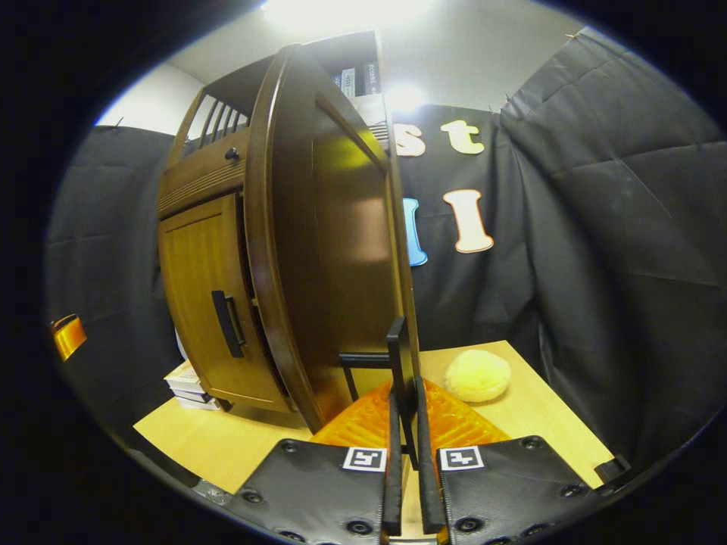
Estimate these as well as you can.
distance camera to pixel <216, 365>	450 millimetres
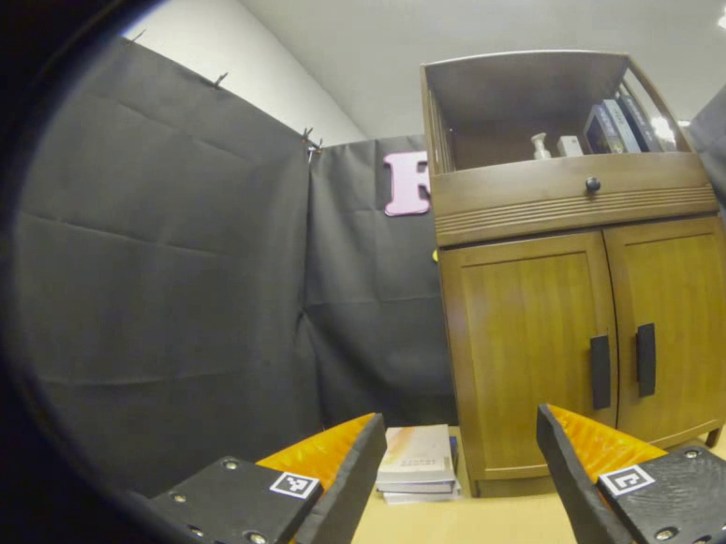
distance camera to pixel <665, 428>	268 millimetres
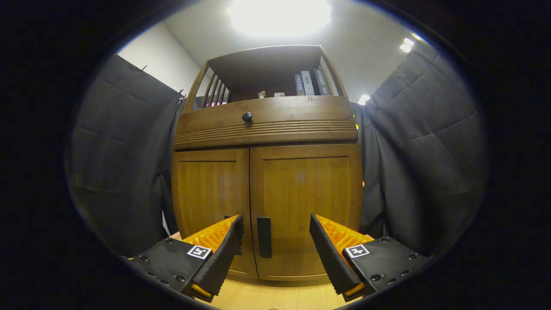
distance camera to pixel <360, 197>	273 millimetres
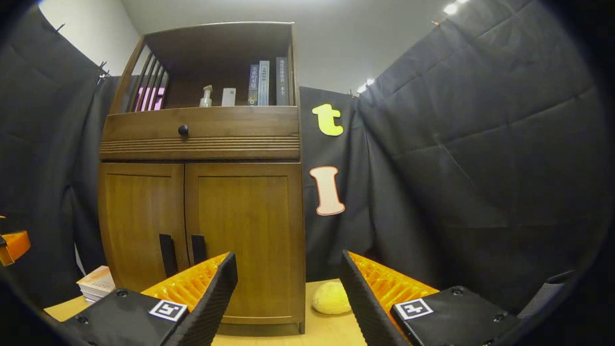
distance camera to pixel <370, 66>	1580 millimetres
